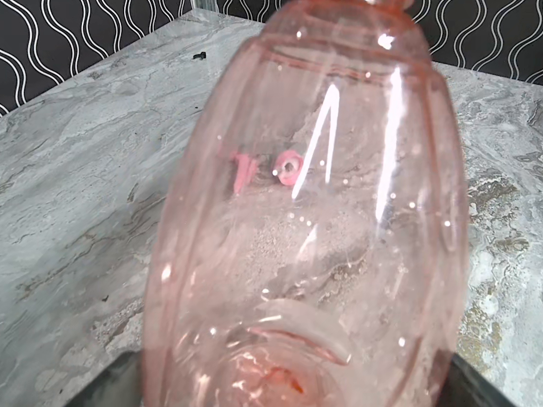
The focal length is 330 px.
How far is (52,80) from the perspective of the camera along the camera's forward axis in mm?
446

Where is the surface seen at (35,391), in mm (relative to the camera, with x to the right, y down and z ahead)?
(-138, 103, 208)

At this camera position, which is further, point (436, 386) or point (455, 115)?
point (455, 115)

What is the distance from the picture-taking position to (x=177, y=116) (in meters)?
0.39

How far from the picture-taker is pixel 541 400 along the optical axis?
0.20 metres

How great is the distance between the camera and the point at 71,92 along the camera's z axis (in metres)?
0.41

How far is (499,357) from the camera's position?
21.6cm

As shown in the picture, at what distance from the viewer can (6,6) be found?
0.38 meters

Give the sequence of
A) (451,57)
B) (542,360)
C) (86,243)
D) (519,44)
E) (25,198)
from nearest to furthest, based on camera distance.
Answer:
(542,360)
(86,243)
(25,198)
(519,44)
(451,57)

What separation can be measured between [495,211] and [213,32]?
47.3 centimetres

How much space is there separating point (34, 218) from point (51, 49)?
26.1 centimetres

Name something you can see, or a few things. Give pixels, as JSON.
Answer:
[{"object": "bottle", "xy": [302, 214]}]

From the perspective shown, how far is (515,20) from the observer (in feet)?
1.46

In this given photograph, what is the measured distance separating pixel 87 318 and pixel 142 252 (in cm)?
5.5

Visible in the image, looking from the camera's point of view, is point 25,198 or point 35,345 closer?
point 35,345

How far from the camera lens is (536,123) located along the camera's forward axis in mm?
384

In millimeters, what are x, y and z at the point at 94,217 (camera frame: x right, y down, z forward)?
(-149, 10, 290)

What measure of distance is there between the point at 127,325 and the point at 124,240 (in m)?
0.07
